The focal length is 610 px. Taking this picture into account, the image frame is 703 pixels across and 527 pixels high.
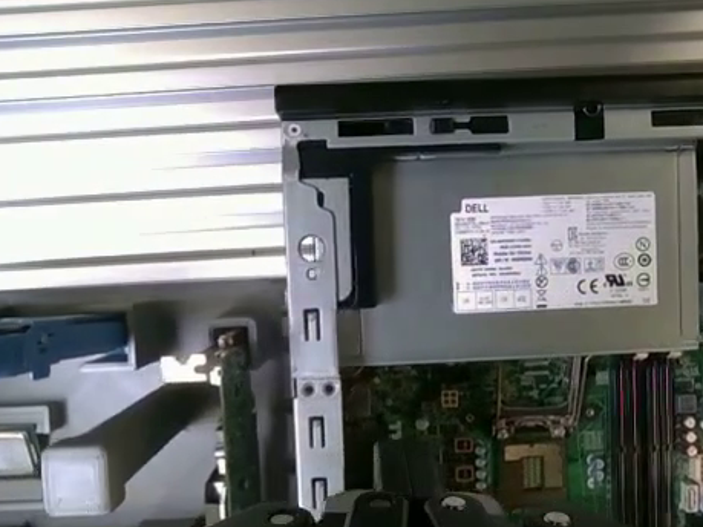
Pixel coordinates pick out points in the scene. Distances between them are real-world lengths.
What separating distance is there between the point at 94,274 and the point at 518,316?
0.274 meters

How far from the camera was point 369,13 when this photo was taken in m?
0.381

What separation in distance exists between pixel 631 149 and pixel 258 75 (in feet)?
0.777

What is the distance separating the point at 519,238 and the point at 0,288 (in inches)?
12.86

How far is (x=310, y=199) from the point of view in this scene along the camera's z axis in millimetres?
212

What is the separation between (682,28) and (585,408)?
0.797ft

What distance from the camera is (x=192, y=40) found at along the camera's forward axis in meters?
0.383

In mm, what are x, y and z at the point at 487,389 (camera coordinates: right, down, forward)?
(84, 78, 366)

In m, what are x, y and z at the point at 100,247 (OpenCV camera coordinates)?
(-0.158, -0.010, 0.383)

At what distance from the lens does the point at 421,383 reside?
1.203 feet

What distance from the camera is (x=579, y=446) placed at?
367 millimetres

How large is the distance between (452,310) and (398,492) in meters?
0.104

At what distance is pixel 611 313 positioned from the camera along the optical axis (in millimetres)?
226

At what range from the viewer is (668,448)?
362 mm

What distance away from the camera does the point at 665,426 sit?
0.362 metres

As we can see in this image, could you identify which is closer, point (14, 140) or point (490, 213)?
point (490, 213)

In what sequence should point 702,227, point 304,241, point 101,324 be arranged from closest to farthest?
point 304,241
point 101,324
point 702,227

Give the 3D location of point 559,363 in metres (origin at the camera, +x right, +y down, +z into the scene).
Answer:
(0.127, 0.061, 0.365)

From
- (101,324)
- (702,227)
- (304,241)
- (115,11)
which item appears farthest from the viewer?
(115,11)

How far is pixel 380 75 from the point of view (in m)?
0.381

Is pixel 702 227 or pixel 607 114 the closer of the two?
pixel 607 114

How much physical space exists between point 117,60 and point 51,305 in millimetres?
159

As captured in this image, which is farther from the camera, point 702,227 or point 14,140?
point 14,140
